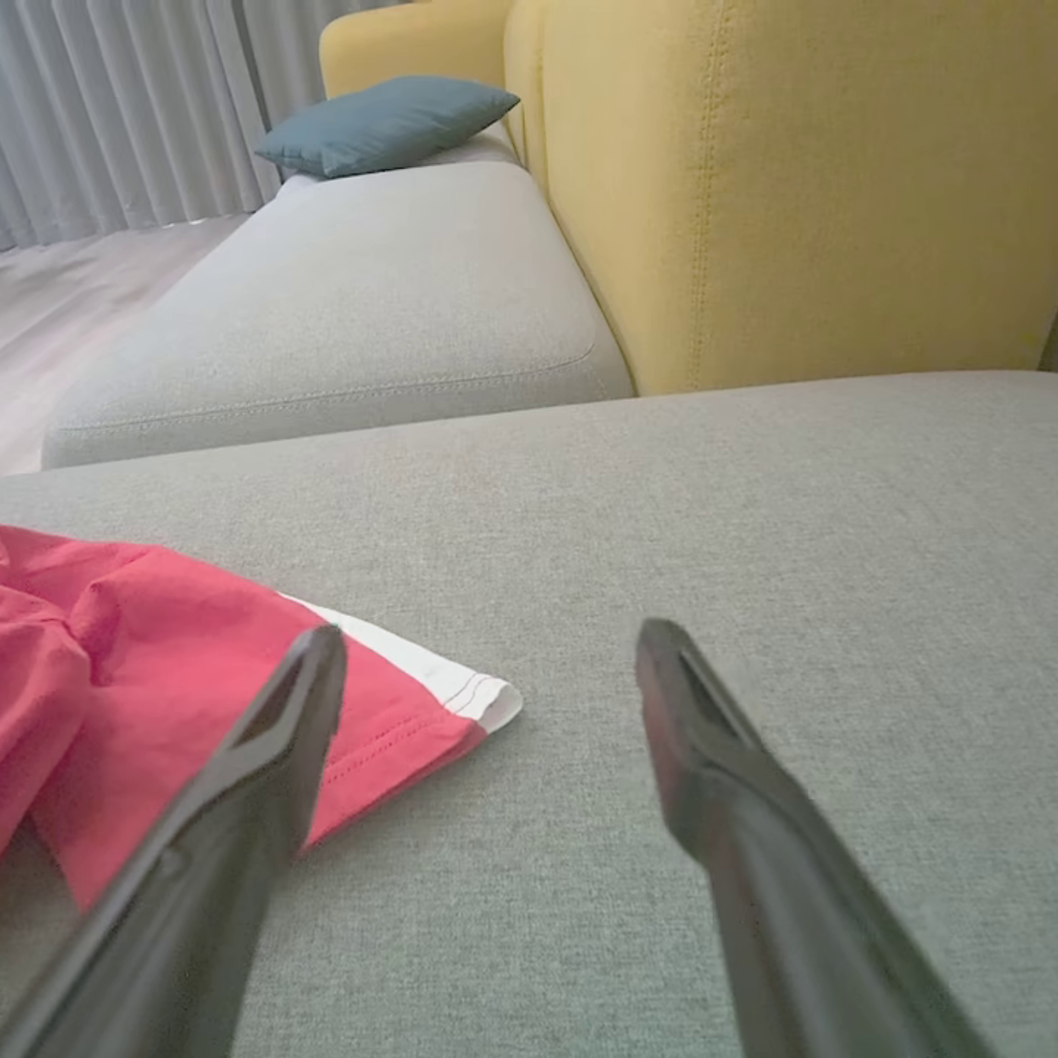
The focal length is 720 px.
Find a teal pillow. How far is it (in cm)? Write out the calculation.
Position in the image: (403, 119)
Edge pixels: (275, 163), (498, 89)
Size in pixels = √((498 - 275)² + (163 - 89)²) = 235 px
True size ≈ 52.8 cm
Distance from the camera = focal length × true size / size in pixels = 720 × 52.8 / 235 = 161.8 cm
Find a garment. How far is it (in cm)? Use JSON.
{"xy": [50, 663], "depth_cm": 21.3}
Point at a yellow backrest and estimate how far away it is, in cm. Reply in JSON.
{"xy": [814, 163], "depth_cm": 47.3}
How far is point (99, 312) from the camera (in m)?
2.310
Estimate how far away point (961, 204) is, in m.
0.486
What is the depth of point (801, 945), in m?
0.063
